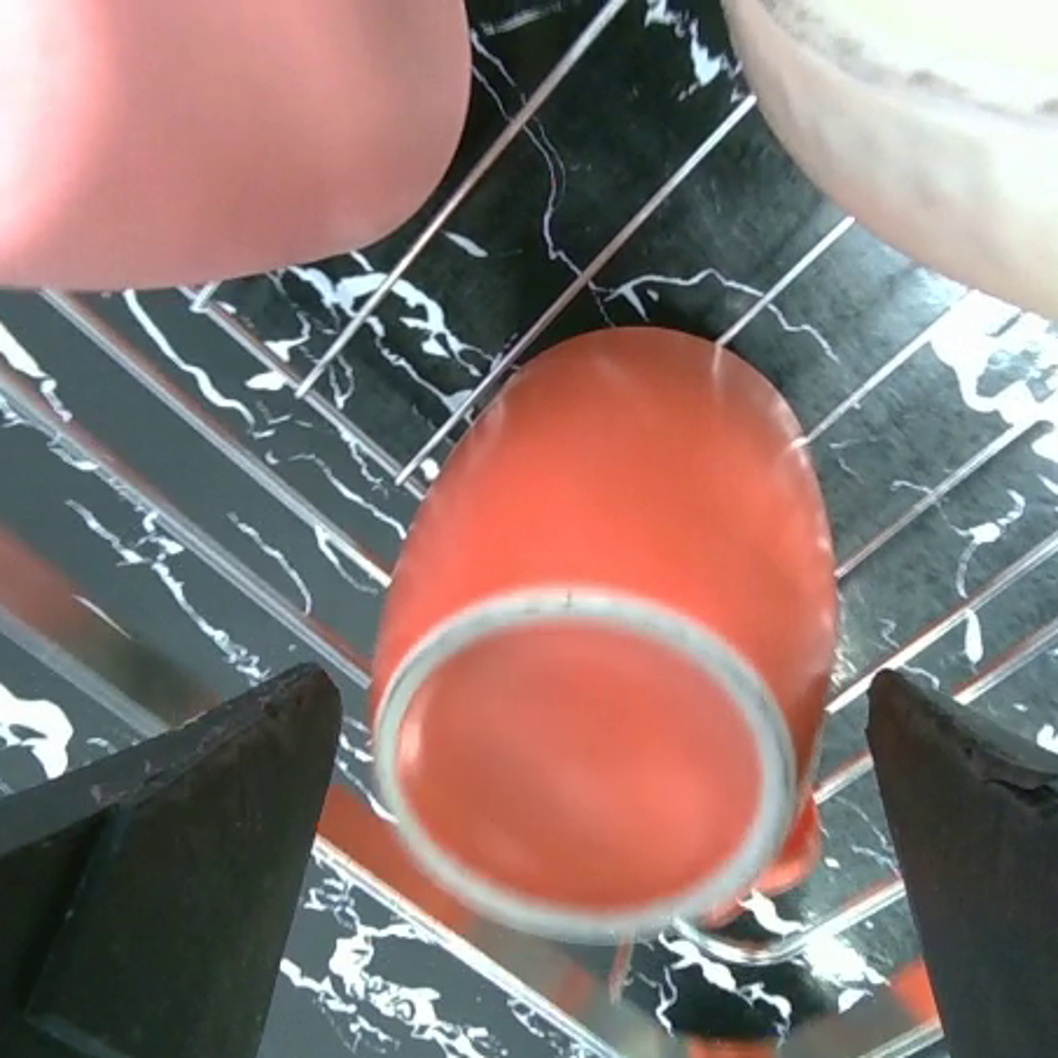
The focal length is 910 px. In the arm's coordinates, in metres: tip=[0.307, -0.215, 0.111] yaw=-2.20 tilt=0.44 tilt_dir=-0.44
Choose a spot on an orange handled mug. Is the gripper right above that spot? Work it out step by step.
Orange handled mug: at (606, 641)
Spot straight below the gripper: (606, 687)
Gap right in the picture ≈ 0.003 m
Gap up in the picture ≈ 0.025 m
Picture right, in the arm's axes = (cos(yaw), sin(yaw)) = (cos(-2.20), sin(-2.20)) = (-0.589, -0.808)
Picture up, in the arm's axes = (-sin(yaw), cos(yaw)) = (0.808, -0.589)
Move = gap right · picture right + gap up · picture up = 0.003 · (-0.589, -0.808) + 0.025 · (0.808, -0.589) = (0.018, -0.017) m
Target = tip + move = (0.307, -0.215) + (0.018, -0.017) = (0.325, -0.232) m
Length of the move = √(0.018² + (-0.017)²) = 0.025 m
Lined up (within 0.02 m)? 0.025 ≥ 0.02, so no
